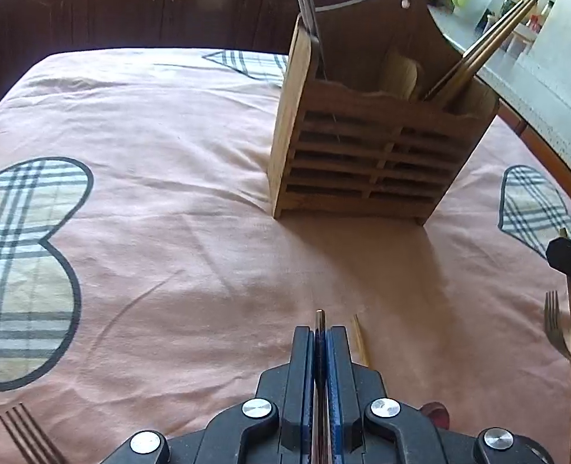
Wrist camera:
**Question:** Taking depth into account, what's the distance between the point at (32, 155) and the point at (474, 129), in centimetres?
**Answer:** Around 38.3 cm.

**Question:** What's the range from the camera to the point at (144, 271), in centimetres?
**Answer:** Around 22.4 cm.

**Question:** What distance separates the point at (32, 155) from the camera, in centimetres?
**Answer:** Around 27.5 cm.

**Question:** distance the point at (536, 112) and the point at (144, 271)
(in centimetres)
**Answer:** Around 68.0 cm.

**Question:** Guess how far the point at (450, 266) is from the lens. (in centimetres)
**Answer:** Around 28.5 cm.

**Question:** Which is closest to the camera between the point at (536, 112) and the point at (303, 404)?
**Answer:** The point at (303, 404).

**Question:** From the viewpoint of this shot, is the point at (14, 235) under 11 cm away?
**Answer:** No.

